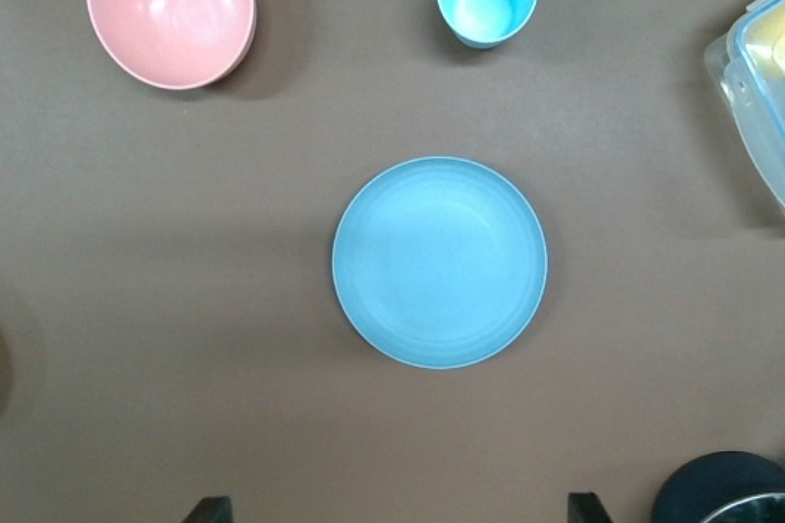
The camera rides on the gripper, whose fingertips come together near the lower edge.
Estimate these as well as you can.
[request] The light blue plate @ [440, 262] is the target. How far do I shift sideways and vertically to align?
[reply] Right: 1.4 centimetres and up: 4.6 centimetres.
[request] What's the distance from my viewpoint to the light blue plate @ [440, 262]?
[reply] Roughly 54.2 centimetres.
